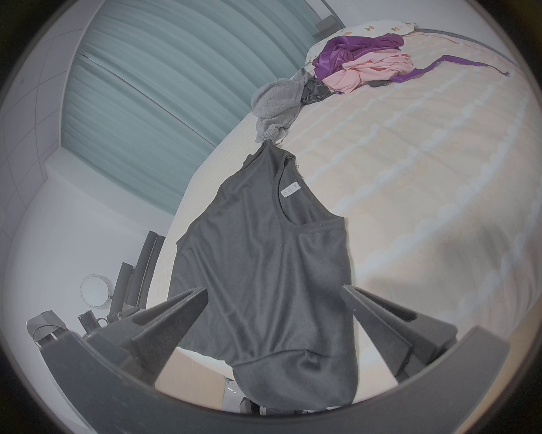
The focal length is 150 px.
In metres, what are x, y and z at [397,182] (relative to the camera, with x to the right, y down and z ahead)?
(0.143, -0.039, 0.131)

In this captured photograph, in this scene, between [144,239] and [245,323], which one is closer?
[245,323]

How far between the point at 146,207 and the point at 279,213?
2.797m

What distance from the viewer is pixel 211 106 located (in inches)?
47.28

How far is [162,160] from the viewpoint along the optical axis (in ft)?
5.260

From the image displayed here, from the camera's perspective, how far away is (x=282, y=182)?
265 millimetres

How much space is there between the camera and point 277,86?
1.152 feet

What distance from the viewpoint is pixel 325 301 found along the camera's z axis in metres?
0.127

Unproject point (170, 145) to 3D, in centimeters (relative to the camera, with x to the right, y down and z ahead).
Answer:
(-122.3, -87.5, 146.2)

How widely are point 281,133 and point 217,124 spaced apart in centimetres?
139.2

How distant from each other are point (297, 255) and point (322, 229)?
4.3 centimetres

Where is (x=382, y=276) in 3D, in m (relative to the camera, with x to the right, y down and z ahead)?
(0.101, 0.054, 0.108)

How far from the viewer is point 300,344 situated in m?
0.118

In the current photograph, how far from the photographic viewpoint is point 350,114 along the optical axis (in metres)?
0.231

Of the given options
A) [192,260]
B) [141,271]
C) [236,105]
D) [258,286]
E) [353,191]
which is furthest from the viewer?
[141,271]

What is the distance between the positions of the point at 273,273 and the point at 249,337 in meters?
0.093

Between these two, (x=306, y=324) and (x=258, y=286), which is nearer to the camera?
(x=306, y=324)

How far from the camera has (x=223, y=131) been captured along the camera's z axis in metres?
1.429

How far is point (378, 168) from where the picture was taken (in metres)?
0.154

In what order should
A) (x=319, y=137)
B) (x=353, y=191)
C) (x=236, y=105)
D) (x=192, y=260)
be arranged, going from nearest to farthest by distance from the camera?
(x=353, y=191), (x=319, y=137), (x=192, y=260), (x=236, y=105)

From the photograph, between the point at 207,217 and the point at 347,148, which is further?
the point at 207,217

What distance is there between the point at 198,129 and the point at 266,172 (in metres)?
1.586

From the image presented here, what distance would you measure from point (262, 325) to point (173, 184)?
2.388 metres
